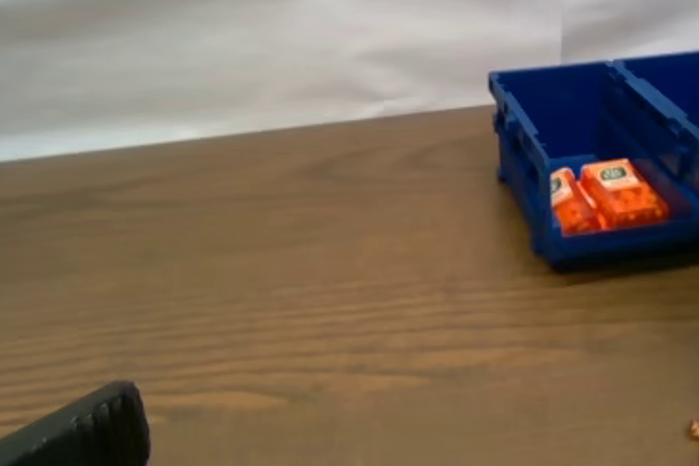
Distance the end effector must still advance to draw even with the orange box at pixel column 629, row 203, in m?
0.292 m
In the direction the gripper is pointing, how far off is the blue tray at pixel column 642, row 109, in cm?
34.6 cm
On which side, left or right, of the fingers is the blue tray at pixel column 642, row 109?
right
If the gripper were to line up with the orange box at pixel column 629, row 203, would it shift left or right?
right
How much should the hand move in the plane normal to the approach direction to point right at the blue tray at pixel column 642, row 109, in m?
right 0.123 m, down 0.062 m
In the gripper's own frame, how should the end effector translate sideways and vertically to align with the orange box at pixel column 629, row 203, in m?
right 0.108 m, down 0.107 m
